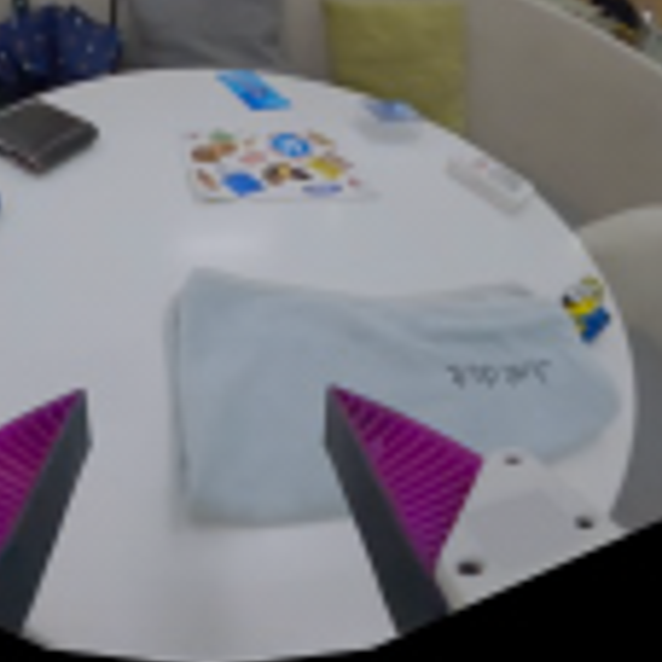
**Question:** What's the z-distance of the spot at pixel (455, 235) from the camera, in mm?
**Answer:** 569 millimetres

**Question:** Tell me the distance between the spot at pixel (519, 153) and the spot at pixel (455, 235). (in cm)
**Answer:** 97.1 centimetres

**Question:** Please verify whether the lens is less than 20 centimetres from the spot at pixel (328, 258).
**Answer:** no

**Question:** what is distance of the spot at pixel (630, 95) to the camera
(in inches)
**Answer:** 43.0 inches

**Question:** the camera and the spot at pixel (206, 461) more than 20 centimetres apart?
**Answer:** yes

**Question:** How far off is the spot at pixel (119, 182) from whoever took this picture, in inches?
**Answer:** 18.7 inches

